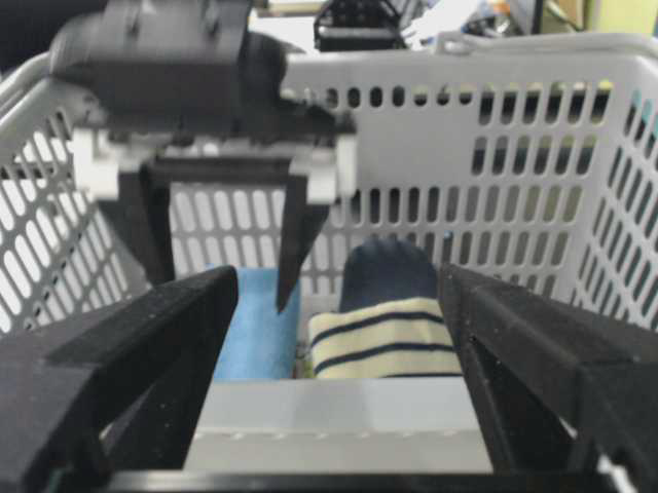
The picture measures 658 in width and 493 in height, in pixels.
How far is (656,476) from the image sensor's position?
0.076 m

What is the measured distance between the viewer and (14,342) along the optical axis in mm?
97

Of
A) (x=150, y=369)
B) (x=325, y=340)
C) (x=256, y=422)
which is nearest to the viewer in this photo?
(x=150, y=369)

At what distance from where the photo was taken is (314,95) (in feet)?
1.506

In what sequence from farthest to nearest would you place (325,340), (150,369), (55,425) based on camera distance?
(325,340), (150,369), (55,425)

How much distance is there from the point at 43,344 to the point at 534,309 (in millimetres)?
78

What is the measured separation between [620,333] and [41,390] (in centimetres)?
8.1

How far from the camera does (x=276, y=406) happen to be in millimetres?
223

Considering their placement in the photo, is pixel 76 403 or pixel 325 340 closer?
pixel 76 403

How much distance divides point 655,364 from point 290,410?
0.151 m

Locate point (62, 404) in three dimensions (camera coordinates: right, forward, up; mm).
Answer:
(-33, 84, -19)

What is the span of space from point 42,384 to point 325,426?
0.472ft

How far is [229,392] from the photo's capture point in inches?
8.93

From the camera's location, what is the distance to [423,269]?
479 mm

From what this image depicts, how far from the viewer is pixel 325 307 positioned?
1.688 feet

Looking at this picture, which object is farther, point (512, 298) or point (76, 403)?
point (512, 298)

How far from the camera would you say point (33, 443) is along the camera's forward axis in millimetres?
79

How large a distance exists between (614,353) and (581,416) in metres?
0.011

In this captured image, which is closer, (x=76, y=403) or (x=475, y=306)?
(x=76, y=403)

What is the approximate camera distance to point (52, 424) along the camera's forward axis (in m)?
0.082

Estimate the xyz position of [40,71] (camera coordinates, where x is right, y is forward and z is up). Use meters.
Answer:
(-0.192, 0.452, 0.125)

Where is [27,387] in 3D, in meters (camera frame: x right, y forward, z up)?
(-0.037, 0.083, -0.016)

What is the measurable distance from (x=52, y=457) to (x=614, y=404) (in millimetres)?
70
